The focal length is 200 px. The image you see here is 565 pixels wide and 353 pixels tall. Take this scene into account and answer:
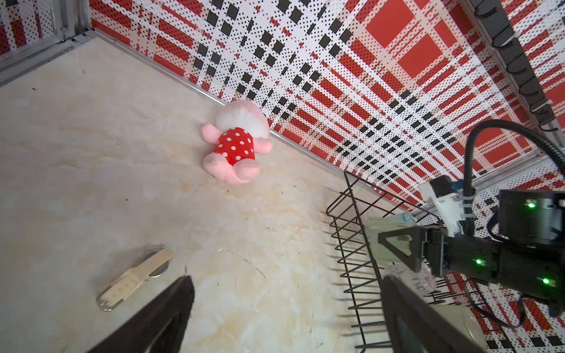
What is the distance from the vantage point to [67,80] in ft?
1.006

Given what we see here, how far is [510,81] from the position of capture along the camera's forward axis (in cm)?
48.8

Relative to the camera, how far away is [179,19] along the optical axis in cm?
41.2

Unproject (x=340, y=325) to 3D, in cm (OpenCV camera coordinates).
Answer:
(9.6, 25.4, 35.7)

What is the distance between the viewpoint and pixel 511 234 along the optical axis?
258 mm

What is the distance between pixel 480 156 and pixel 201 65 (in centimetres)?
89.8

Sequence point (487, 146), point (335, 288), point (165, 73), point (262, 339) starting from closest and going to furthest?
point (262, 339), point (335, 288), point (165, 73), point (487, 146)

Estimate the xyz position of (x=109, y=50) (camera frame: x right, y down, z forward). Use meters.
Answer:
(-0.342, -0.224, 0.382)

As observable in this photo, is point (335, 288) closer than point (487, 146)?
Yes

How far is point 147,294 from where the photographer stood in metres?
0.231

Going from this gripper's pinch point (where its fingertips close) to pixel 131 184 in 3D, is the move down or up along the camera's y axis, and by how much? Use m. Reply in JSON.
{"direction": "up", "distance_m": 0.038}

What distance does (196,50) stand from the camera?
0.456 metres

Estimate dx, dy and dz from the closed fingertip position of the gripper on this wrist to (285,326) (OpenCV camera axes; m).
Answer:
(-0.001, 0.165, 0.208)

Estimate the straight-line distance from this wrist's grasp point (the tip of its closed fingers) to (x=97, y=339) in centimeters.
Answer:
23.1

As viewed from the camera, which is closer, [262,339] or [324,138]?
[262,339]

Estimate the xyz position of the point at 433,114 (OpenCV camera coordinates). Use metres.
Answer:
(0.418, -0.160, 0.569)

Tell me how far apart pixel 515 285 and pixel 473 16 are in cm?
43.9

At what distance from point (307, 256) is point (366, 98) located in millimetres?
414

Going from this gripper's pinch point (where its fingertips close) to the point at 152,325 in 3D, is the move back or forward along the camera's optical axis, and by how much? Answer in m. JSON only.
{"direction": "back", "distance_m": 0.021}

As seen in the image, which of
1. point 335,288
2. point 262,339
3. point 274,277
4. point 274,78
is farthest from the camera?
point 274,78

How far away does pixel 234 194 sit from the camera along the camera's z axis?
1.226ft

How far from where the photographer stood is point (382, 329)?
1.335ft

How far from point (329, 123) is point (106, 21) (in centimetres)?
56.0

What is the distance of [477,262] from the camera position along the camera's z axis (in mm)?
280

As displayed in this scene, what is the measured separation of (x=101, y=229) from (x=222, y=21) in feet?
1.357

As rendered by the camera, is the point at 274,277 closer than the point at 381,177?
Yes

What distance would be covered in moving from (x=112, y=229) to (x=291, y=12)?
46.3 centimetres
